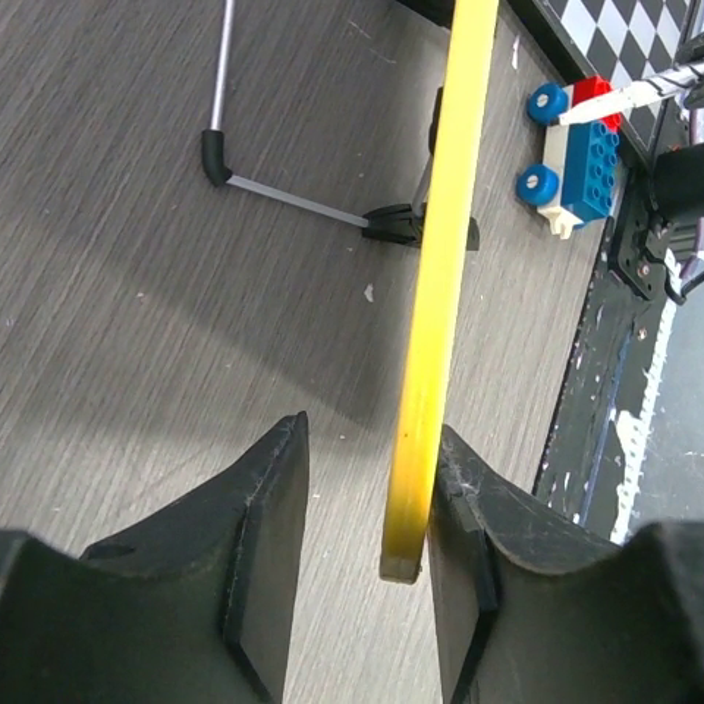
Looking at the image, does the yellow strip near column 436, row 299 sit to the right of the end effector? Yes.
